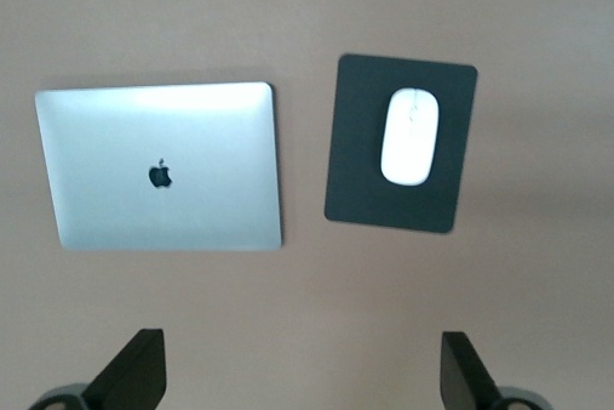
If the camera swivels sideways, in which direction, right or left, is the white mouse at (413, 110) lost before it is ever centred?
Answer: left
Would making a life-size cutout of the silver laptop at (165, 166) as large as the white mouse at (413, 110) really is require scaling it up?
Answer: no
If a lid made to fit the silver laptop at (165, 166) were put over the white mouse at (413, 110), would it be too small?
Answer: no
